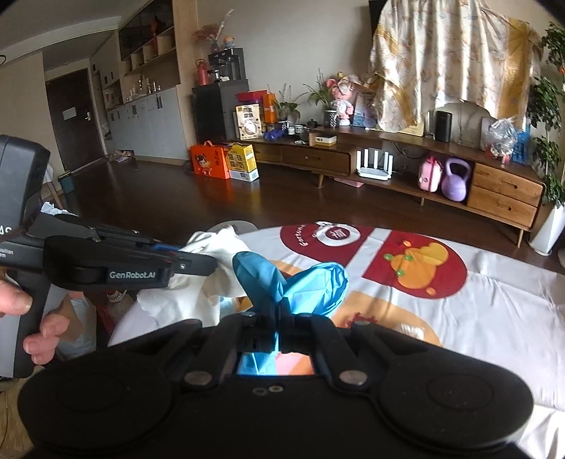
Point (467, 168) is at a depth of 1.28 metres.
Measured in 3D, the distance from point (354, 172) to point (262, 443) is 1.98 metres.
Comparing how far point (202, 152) and point (154, 80) are from the camera, the nearer is point (202, 152).
Relative to the camera, point (233, 93) sits at a depth of 2.18 metres.
Judging by eye, point (280, 209) is 1.85 metres from the camera.
The real-world distance between point (202, 152) and point (280, 209) is approximately 1.14 metres.
